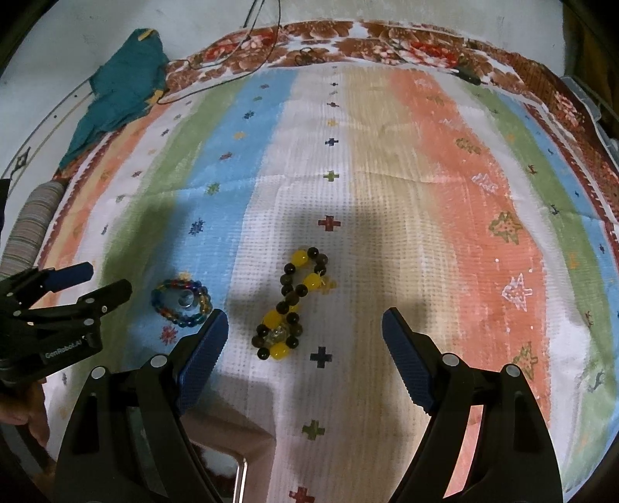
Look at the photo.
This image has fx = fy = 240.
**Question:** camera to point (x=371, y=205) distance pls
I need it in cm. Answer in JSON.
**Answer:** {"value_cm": 21.9}

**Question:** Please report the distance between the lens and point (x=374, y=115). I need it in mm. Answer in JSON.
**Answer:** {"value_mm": 298}

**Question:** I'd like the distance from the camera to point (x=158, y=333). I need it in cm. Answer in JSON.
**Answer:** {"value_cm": 18.6}

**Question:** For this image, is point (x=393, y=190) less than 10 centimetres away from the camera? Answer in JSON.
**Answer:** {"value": false}

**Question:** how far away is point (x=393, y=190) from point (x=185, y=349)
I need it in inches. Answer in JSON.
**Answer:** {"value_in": 8.7}

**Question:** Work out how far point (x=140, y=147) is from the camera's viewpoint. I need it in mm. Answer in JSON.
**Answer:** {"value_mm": 366}

